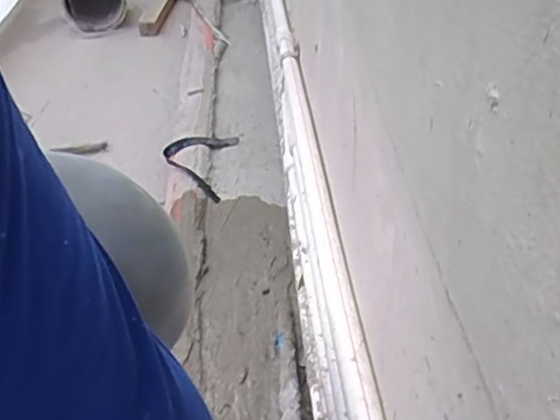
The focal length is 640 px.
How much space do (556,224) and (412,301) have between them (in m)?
0.199

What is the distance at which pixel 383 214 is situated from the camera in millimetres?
433

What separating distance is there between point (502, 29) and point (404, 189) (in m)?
0.175

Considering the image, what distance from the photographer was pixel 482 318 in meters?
0.253

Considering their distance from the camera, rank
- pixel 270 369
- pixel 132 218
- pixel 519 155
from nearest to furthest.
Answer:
1. pixel 519 155
2. pixel 132 218
3. pixel 270 369

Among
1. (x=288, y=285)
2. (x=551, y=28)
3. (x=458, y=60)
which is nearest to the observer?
(x=551, y=28)

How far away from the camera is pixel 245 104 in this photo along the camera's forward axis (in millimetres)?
1334

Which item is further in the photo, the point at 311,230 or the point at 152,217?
the point at 311,230

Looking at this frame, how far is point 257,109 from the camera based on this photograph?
50.50 inches

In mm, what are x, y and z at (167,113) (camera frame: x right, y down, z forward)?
(-238, -202, 1375)

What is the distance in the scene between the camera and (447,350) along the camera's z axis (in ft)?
1.021

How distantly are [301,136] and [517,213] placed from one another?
0.592m

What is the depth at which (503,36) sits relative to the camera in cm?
20.3

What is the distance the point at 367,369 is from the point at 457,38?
291 millimetres

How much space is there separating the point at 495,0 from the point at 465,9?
17 mm

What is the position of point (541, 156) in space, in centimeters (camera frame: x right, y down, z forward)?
(7.4, -1.5, 18.1)

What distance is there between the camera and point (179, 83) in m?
1.424

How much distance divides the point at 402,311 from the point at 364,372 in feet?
0.317

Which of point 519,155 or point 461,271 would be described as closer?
point 519,155

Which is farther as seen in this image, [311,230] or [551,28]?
[311,230]

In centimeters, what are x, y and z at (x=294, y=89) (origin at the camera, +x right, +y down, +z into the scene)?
(1.9, -15.6, 84.5)

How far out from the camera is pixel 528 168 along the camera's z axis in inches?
7.52

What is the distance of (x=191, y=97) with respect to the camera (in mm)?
1326
